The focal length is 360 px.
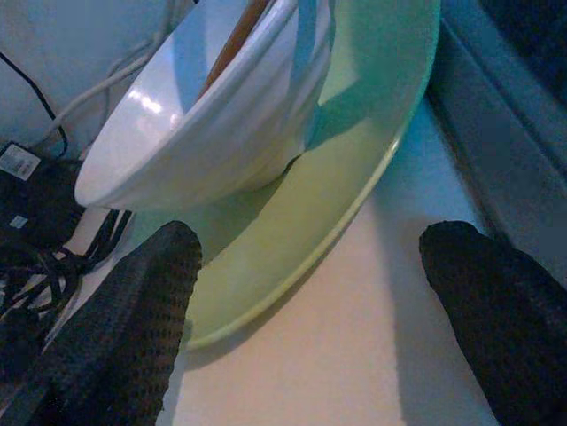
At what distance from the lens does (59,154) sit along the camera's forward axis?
1.456 feet

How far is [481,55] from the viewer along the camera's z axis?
134mm

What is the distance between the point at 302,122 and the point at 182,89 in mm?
112

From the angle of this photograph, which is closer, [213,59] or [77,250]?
[213,59]

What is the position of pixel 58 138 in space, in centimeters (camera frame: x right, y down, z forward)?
(-27.7, -9.1, 43.2)

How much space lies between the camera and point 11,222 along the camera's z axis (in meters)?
0.381

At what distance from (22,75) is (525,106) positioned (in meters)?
0.452

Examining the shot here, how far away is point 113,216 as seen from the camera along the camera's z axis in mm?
300

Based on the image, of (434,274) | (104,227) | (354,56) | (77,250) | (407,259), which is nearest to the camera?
(434,274)

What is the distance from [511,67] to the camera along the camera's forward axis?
0.124m

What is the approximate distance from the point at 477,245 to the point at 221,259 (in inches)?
4.50

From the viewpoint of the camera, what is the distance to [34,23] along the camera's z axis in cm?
33.6

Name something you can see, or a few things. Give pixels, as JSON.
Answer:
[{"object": "green plate", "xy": [354, 169]}]

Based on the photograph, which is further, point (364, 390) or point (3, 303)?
point (3, 303)

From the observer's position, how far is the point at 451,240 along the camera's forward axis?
0.276 ft

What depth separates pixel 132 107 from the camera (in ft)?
0.716

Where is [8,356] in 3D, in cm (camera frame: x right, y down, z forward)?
(-21.1, 10.8, 27.2)
